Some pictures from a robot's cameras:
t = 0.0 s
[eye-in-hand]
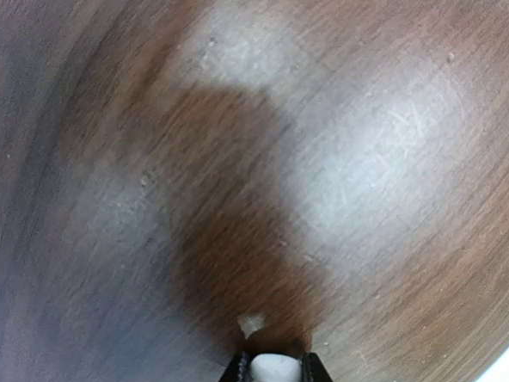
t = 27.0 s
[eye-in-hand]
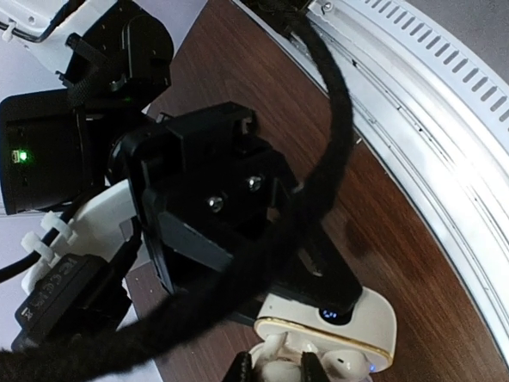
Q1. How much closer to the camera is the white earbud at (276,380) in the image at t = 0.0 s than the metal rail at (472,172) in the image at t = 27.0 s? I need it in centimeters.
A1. 10.4

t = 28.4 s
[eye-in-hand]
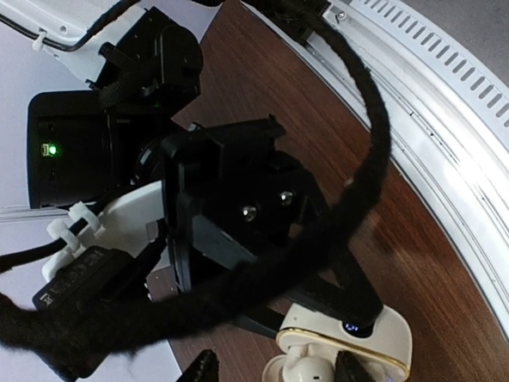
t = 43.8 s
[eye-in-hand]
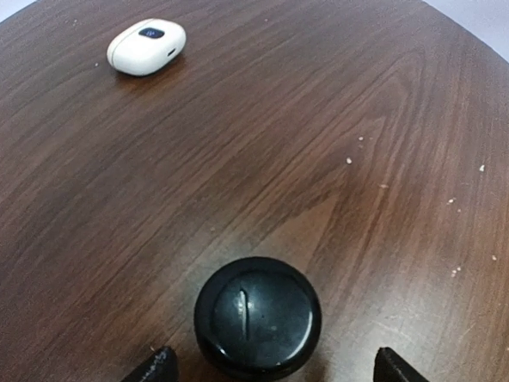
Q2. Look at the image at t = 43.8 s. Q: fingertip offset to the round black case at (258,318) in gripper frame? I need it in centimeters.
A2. left 0.6, up 1.3, forward 1.1

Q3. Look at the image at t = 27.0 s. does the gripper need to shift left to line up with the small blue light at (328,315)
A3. No

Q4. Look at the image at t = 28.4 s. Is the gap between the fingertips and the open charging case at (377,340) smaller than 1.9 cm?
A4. No

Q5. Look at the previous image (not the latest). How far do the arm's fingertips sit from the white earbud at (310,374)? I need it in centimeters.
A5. 1.3

